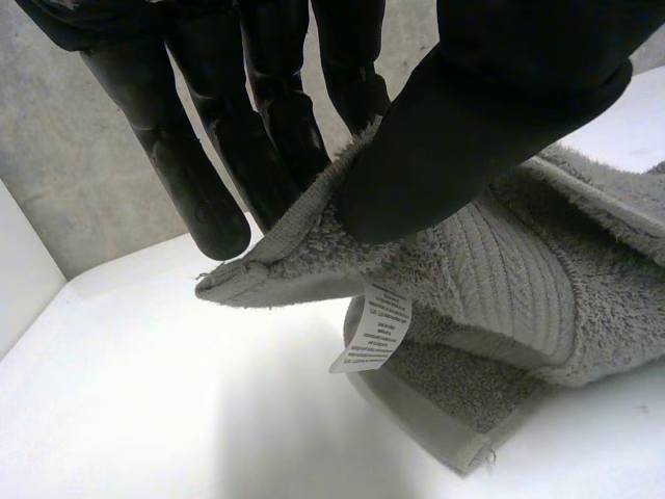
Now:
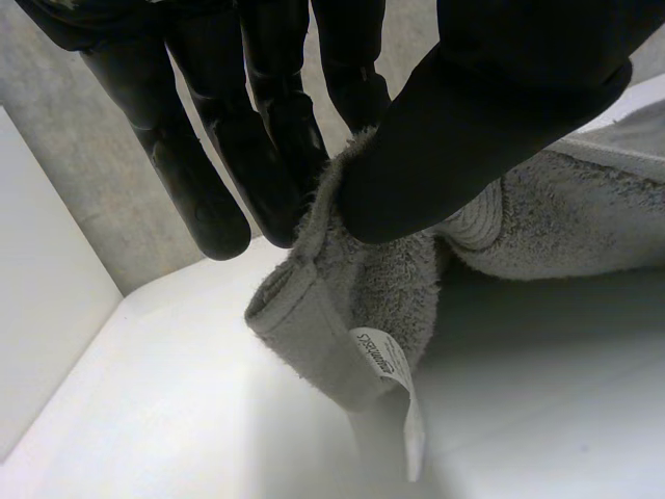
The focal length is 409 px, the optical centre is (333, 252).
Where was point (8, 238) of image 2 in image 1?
out of view
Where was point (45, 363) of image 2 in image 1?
out of view
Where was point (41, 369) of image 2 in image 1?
out of view
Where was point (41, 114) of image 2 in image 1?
out of view
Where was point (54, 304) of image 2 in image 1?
out of view
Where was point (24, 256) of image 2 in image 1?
out of view
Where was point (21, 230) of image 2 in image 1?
out of view
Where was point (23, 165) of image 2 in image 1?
out of view
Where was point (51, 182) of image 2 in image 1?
out of view
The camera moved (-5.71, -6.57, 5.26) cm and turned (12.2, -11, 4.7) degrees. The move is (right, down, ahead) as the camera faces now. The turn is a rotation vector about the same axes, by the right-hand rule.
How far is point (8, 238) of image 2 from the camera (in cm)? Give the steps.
In image 1: out of view, so can't triangulate
Estimated depth ≈ 48.3 cm
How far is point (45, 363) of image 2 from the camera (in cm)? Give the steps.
In image 1: out of view, so can't triangulate
Estimated depth ≈ 45.8 cm
